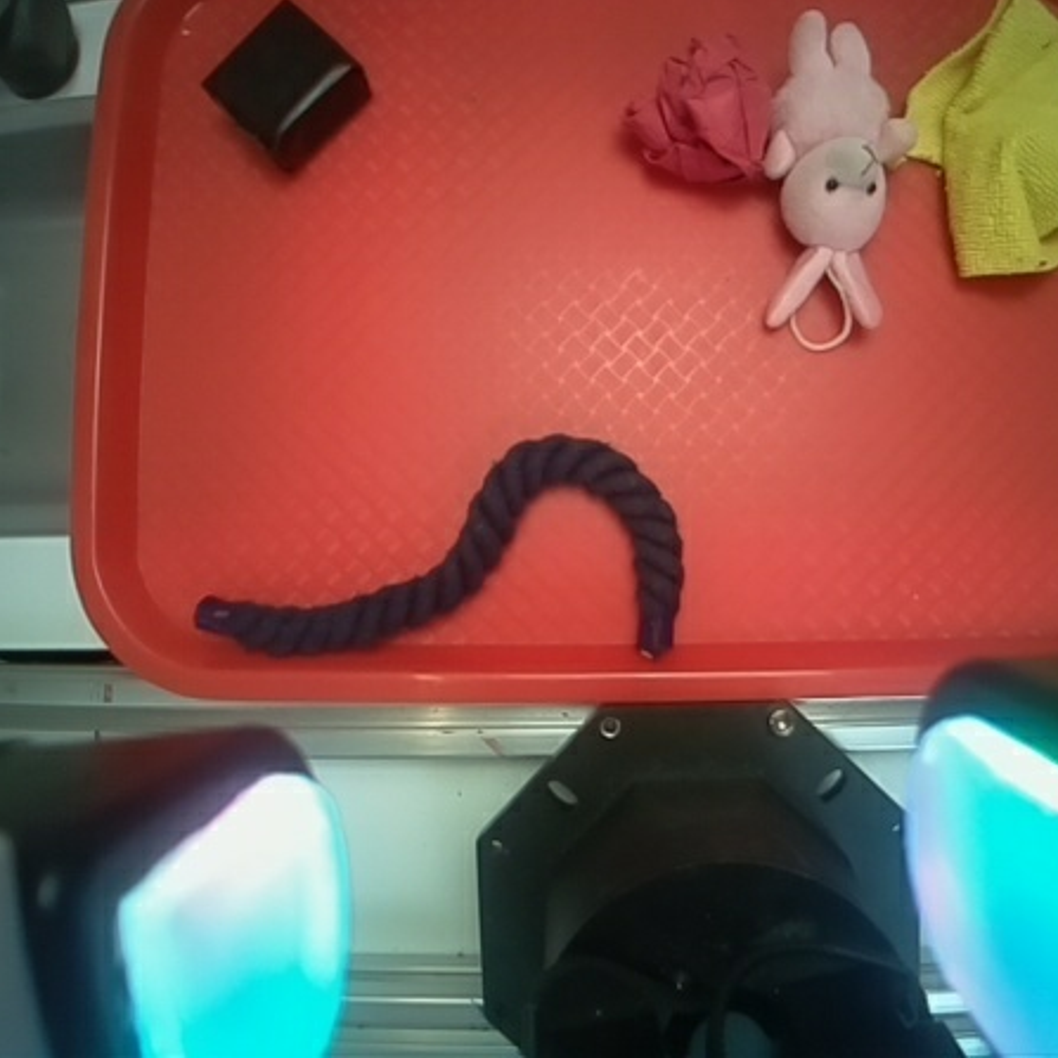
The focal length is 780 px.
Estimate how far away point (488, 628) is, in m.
0.272
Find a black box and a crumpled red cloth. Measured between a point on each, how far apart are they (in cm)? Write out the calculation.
Black box: at (285, 81), depth ≈ 26.4 cm
Crumpled red cloth: at (704, 112), depth ≈ 25.1 cm
Gap across the image ≈ 14.7 cm
Depth gap = 26.4 - 25.1 = 1.3 cm
Total distance = √(gap across the image² + depth gap²) = √(14.7² + 1.3²) = 14.8 cm
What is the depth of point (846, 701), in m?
0.269
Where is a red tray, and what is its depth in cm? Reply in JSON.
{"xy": [626, 656], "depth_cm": 26.6}
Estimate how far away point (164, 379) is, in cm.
27.8
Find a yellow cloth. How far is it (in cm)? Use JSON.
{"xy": [1023, 131], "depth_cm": 26.4}
